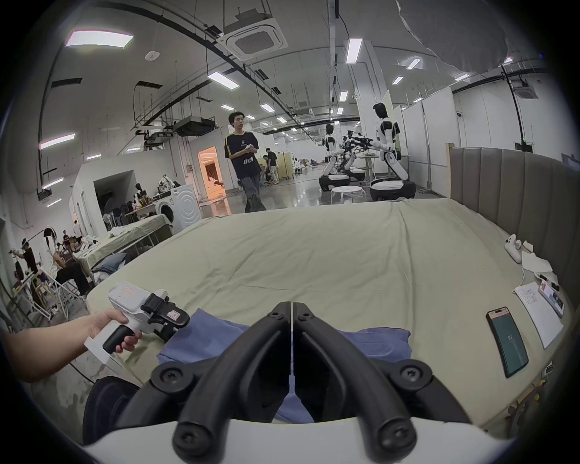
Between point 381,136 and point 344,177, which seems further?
point 344,177

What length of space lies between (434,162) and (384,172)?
2607mm

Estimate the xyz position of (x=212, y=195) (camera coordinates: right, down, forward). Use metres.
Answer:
(-3.646, -1.737, 7.441)

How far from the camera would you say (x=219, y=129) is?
250.75 inches

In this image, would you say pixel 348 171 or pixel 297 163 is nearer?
pixel 348 171

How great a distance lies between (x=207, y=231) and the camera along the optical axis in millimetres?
1017

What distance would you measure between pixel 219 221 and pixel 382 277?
1.129 meters

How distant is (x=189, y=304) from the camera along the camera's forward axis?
1.281 feet

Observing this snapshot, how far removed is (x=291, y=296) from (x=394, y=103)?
10.140 m

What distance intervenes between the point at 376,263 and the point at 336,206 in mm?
667

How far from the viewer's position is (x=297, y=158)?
7.337m

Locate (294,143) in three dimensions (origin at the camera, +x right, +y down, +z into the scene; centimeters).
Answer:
(21.7, -406.9, 717.8)

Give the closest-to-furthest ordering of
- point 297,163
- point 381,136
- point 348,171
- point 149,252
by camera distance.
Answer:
point 149,252 → point 381,136 → point 348,171 → point 297,163

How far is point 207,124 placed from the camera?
19.042 feet

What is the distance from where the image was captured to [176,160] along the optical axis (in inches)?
249.55

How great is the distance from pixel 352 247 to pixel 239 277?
37.2 cm

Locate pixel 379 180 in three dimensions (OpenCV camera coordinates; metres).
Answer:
(1.427, -0.825, 2.425)

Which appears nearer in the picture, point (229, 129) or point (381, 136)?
point (381, 136)

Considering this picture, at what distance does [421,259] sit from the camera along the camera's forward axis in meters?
0.393

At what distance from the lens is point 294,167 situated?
7428 millimetres

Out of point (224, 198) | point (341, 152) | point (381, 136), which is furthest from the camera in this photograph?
point (224, 198)

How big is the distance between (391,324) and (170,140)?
9194 millimetres

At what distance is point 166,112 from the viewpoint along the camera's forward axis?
485.9cm
